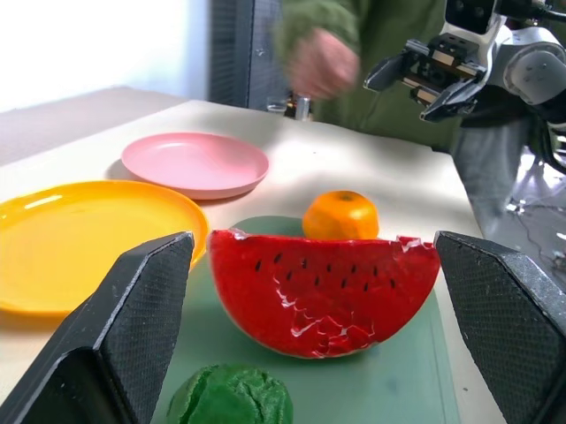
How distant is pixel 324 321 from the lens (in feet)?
0.750

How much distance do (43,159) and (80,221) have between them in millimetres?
192

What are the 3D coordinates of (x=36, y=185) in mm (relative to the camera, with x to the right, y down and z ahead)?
(-285, -32, 400)

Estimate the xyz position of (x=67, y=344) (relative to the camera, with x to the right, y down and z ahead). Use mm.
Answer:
(-35, 21, 56)

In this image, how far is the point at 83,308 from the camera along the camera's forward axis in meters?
0.062

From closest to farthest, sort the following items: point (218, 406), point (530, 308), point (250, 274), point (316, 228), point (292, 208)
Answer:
point (530, 308) < point (218, 406) < point (250, 274) < point (316, 228) < point (292, 208)

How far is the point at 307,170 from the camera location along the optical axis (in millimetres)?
545

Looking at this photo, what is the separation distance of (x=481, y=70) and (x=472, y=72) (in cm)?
1.4

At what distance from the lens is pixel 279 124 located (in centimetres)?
75.9

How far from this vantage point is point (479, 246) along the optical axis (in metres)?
0.081

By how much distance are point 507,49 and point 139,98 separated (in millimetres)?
736

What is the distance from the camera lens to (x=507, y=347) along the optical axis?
0.228 ft

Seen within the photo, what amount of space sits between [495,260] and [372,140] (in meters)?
0.705

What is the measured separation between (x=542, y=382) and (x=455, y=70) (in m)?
0.299

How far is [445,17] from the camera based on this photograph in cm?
32.2

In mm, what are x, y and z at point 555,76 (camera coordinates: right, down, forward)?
(282, -142, 356)

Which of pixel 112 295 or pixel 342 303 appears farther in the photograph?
pixel 342 303

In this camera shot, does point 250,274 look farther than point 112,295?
Yes

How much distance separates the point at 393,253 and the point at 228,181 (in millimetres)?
283

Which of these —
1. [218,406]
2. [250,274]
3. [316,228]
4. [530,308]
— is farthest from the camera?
[316,228]

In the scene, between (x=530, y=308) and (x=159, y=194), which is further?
(x=159, y=194)

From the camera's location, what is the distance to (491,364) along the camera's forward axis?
0.247 feet

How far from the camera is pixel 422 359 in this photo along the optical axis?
0.820ft
